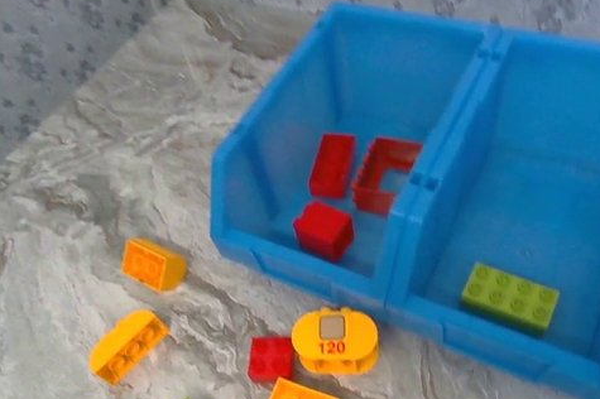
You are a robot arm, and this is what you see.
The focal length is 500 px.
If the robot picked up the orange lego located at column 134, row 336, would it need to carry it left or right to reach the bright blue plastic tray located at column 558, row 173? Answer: Right
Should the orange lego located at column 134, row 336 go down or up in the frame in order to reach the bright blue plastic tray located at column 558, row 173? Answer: Up
